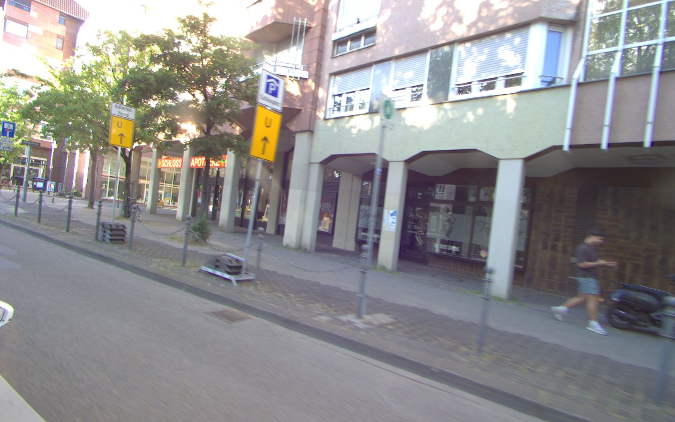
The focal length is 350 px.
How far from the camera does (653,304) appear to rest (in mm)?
6114

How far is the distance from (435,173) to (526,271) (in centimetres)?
391

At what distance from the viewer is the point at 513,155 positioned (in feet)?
26.0

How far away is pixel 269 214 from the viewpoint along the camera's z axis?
60.1 feet

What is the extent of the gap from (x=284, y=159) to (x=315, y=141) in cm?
574

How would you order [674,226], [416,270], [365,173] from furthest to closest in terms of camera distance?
1. [365,173]
2. [416,270]
3. [674,226]

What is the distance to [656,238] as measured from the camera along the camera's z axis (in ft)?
26.3

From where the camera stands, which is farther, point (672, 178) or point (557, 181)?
point (557, 181)

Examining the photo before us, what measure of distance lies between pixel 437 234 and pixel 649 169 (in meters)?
5.61

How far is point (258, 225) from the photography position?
1927cm

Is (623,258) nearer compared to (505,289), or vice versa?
(505,289)

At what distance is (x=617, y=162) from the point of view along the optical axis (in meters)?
8.14

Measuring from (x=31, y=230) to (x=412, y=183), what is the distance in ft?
39.8

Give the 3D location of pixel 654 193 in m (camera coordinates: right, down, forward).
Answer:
(7.37, -0.61, 8.11)

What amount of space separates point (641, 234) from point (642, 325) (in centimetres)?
297

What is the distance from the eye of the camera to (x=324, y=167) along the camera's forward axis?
12.6m

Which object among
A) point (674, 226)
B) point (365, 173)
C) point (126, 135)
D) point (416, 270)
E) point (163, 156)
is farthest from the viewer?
point (163, 156)

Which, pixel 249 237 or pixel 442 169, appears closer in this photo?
pixel 442 169

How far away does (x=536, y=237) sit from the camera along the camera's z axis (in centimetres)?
972

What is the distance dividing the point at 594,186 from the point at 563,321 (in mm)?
4300

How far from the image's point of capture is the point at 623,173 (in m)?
8.50

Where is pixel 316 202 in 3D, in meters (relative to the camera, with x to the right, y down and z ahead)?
(-0.81, -0.64, 12.40)

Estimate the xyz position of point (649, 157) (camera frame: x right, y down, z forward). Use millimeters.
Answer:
(6462, -1260, 7211)
